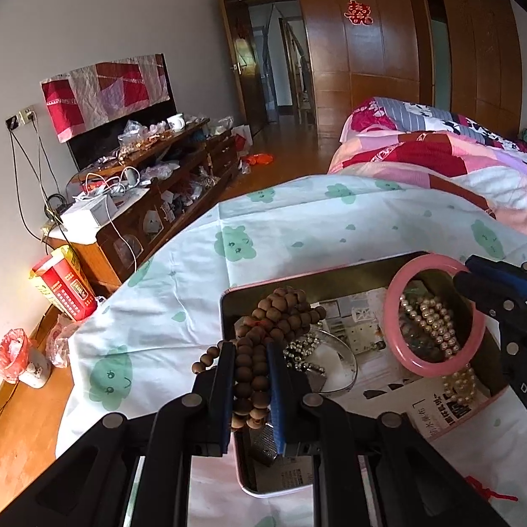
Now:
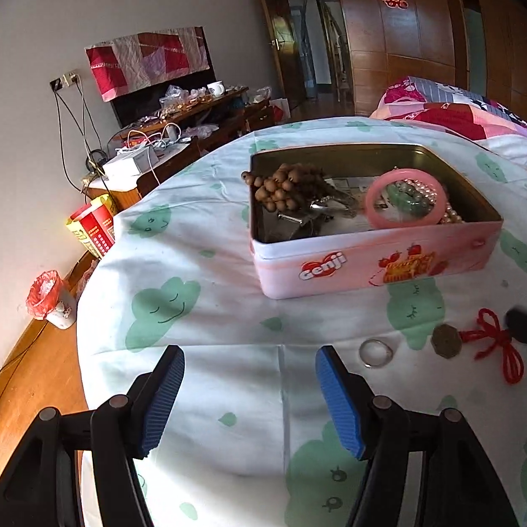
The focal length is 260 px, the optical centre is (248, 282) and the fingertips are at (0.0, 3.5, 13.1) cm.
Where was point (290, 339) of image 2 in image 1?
out of view
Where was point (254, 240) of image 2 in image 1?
[244, 485]
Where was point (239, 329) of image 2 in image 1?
out of view
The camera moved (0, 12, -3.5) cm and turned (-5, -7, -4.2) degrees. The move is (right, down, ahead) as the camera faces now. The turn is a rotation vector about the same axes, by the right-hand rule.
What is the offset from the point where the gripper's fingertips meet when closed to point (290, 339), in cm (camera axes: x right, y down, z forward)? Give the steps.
In image 1: out of view, so can't triangulate
Depth: about 15.0 cm
Right of the camera = (x - centre x) * depth / focal length = (290 - 248) * 15.0 / 260 = 2.4 cm
Down from the camera = (y - centre y) * depth / focal length = (339 - 282) * 15.0 / 260 = 3.3 cm
From the fingertips = (right, down, depth) - fingertips = (2.4, 3.3, 15.0) - (0.0, 3.5, 13.1) = (2.4, -0.2, 1.9) cm
Between the fingers? no
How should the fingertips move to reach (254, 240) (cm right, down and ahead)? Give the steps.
In image 1: (244, 485)
Lens distortion: too large to triangulate
Depth: about 14.7 cm
Right of the camera = (x - centre x) * depth / focal length = (254 - 248) * 14.7 / 260 = 0.3 cm
Down from the camera = (y - centre y) * depth / focal length = (240 - 282) * 14.7 / 260 = -2.4 cm
From the fingertips = (right, down, depth) - fingertips = (0.3, -2.4, 14.7) - (0.0, 3.5, 13.1) = (0.3, -5.9, 1.6) cm
Between the fingers? no
